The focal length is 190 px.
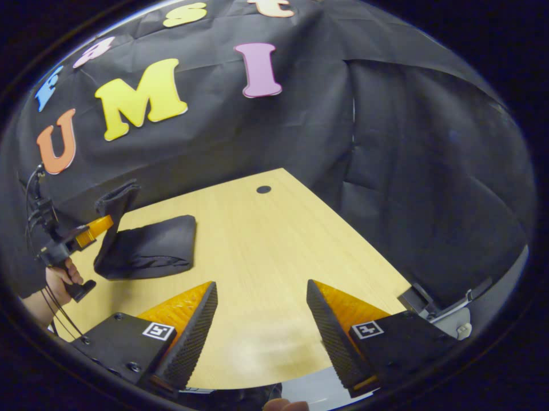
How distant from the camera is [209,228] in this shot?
50.0 centimetres

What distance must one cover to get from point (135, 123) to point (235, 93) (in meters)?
0.390

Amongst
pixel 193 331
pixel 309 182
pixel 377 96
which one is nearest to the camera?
pixel 193 331

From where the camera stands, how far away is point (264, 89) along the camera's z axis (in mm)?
564

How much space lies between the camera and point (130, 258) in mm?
353

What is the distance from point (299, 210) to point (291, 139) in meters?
0.418

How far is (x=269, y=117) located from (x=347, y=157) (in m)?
0.461

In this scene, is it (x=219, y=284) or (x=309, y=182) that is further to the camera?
(x=309, y=182)

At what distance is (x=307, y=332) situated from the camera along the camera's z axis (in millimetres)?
231

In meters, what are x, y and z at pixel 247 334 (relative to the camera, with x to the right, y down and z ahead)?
(-0.042, 0.249, 0.238)

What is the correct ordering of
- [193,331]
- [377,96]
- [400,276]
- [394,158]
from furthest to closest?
[394,158]
[377,96]
[400,276]
[193,331]

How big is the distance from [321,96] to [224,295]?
0.875 meters

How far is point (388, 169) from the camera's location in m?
0.729

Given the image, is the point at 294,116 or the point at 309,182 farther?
the point at 309,182

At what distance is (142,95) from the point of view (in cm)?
40.8

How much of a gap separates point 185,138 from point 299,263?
594 mm

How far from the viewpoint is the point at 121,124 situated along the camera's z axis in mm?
434

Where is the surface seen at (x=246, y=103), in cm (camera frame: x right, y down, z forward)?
(-9.7, -43.1, 57.9)

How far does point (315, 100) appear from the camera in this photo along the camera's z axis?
0.664 m

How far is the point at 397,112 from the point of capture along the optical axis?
52.8 centimetres

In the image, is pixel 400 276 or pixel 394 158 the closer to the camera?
pixel 400 276

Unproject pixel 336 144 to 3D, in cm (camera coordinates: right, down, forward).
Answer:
(30.3, -33.3, 80.9)

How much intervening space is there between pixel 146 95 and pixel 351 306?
2.593 feet
